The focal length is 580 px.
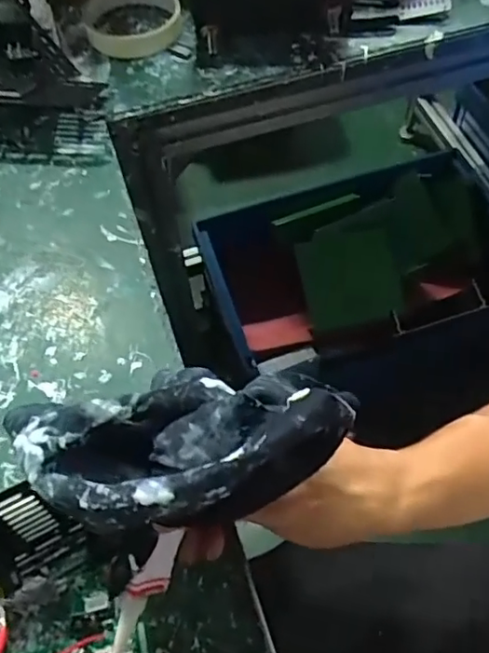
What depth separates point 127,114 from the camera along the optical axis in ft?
1.53

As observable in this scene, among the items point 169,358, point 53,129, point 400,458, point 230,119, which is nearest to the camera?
point 400,458

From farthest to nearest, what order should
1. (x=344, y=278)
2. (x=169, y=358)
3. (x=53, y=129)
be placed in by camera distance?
(x=344, y=278) → (x=53, y=129) → (x=169, y=358)

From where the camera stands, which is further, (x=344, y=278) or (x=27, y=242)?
(x=344, y=278)

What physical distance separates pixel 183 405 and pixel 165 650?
126 mm

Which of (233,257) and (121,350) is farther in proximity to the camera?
(233,257)

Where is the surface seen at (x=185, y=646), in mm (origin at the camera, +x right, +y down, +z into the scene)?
(-28, 154, 280)

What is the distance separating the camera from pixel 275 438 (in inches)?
8.43

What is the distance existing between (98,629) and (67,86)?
1.297 feet

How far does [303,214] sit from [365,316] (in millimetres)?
211

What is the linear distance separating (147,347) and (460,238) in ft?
2.67

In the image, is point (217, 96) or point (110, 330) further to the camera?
point (217, 96)

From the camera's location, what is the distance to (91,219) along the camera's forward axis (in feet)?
1.36

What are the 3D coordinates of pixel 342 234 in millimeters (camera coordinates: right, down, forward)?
(172, -162, 1019)

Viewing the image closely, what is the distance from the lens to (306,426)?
0.717 ft

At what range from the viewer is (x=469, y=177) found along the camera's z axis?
1061 millimetres

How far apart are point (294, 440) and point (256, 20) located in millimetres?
439

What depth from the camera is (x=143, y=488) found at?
0.21 metres

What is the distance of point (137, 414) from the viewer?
24.4 cm

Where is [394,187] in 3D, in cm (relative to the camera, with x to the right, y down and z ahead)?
(27.0, -25.0, 104.0)

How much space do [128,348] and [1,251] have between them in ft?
0.40

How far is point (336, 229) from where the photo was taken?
1.02m

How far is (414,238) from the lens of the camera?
3.346ft
